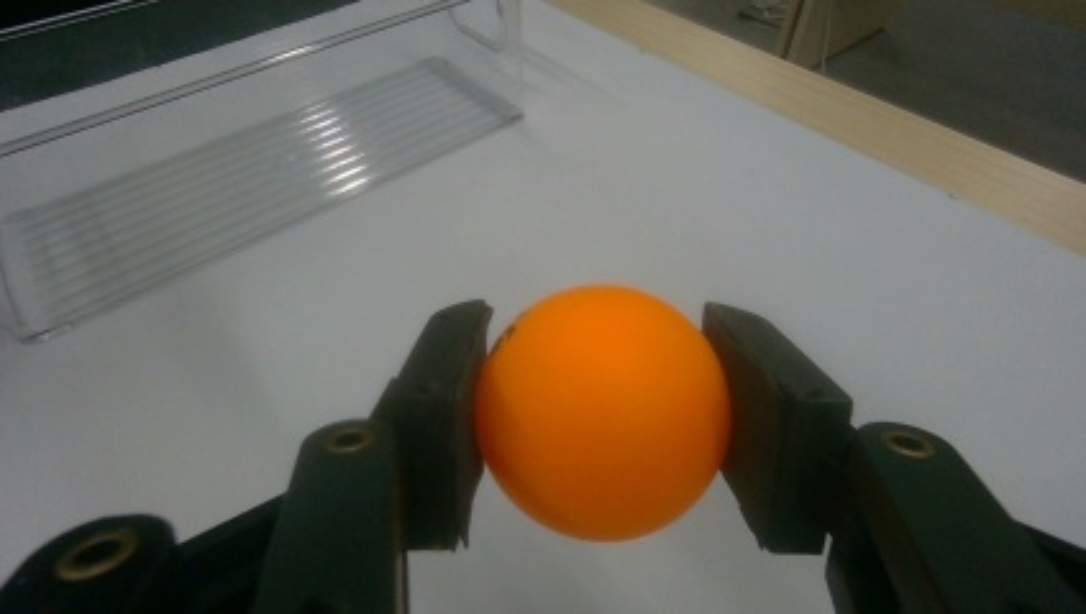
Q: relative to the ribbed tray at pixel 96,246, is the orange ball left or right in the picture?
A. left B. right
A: B. right
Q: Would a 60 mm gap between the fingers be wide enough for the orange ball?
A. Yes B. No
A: A. Yes
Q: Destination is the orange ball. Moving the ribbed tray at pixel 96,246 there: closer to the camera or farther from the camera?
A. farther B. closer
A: B. closer
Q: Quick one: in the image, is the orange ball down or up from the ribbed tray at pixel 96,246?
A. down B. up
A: A. down
